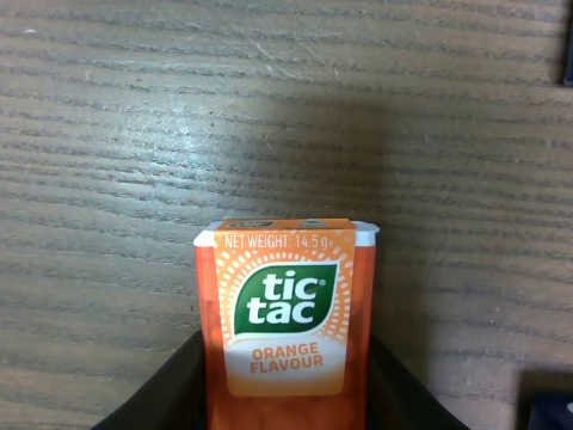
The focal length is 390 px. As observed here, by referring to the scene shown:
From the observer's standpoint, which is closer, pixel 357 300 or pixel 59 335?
pixel 357 300

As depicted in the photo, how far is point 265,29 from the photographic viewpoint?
0.089 meters

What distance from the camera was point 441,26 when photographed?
0.296ft

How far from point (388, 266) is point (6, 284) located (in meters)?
0.093

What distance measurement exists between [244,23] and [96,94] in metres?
0.038

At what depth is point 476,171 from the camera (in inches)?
3.69

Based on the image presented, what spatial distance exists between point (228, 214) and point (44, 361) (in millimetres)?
59

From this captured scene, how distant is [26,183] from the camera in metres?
0.090

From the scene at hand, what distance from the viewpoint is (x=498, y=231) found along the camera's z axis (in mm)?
95

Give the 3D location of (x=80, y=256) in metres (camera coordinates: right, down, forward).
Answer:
(-0.050, 0.010, 0.092)

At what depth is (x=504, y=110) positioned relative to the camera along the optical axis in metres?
0.093

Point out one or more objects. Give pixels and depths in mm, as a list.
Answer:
- orange mint box [287, 303]: 72 mm

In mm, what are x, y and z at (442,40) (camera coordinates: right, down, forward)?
(36, -41, 90)

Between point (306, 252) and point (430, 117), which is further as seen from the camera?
point (430, 117)

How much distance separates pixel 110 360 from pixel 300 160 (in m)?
0.068

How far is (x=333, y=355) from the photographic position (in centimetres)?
7.3

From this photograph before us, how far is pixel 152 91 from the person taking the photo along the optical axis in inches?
3.51
